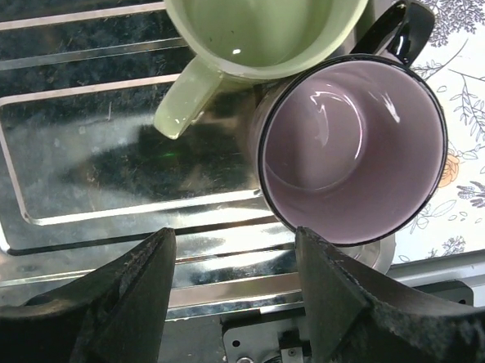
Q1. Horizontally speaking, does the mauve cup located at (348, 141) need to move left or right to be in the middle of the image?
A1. left

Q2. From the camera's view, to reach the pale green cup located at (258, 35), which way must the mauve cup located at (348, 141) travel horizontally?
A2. left

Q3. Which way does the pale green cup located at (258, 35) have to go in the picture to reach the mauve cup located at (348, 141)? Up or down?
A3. down

